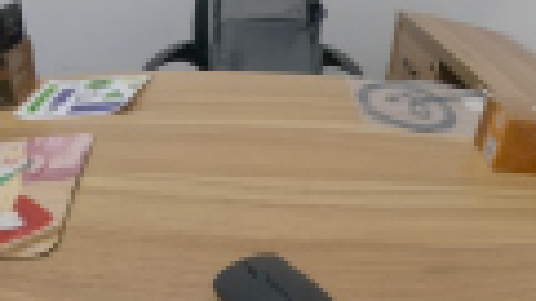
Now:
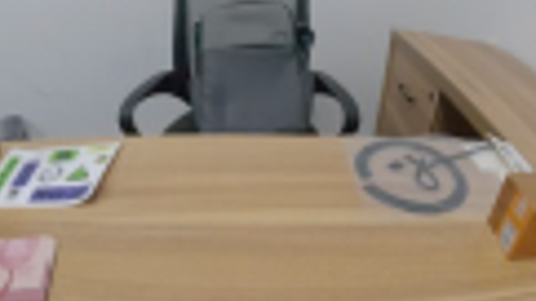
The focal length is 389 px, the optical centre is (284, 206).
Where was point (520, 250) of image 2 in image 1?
[502, 160]
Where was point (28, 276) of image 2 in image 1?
[65, 159]
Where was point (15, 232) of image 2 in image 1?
[53, 132]
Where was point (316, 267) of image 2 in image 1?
[321, 156]
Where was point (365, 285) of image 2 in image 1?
[363, 170]
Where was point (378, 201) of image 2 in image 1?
[376, 119]
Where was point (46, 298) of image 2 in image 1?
[81, 172]
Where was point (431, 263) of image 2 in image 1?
[422, 162]
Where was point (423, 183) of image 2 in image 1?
[416, 111]
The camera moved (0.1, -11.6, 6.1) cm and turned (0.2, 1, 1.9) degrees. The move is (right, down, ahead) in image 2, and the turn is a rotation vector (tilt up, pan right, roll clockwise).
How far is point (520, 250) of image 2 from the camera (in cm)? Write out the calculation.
Same point in image 1: (502, 160)
Lens distortion: too large to triangulate
Estimated depth ≈ 37.9 cm
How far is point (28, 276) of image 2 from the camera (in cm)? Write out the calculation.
Same point in image 1: (65, 159)
Lens distortion: too large to triangulate
Estimated depth ≈ 32.6 cm
